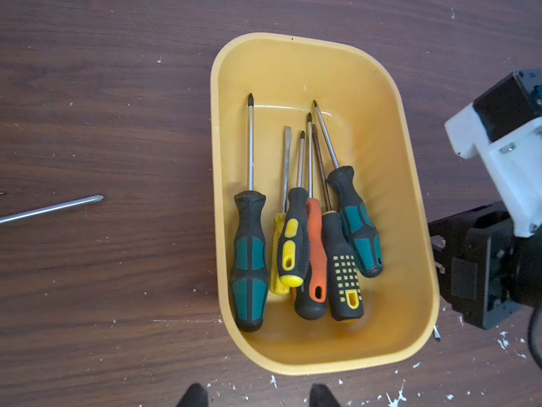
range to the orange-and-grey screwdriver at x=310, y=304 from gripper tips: 12.1 centimeters
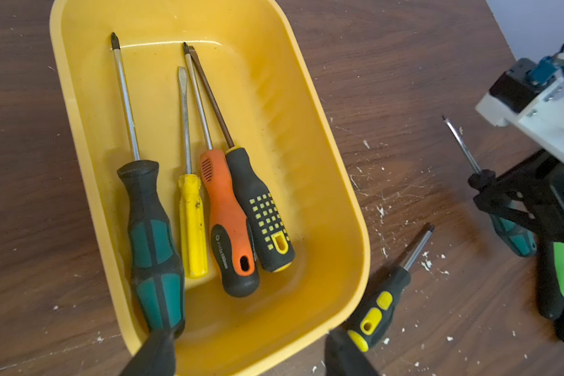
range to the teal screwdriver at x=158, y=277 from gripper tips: 11.3 centimeters
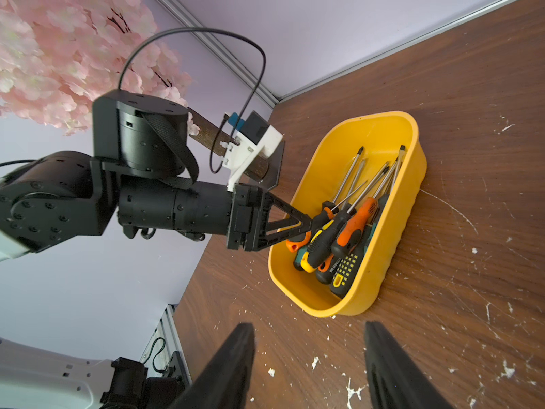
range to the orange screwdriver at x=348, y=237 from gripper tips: 20.3 centimeters
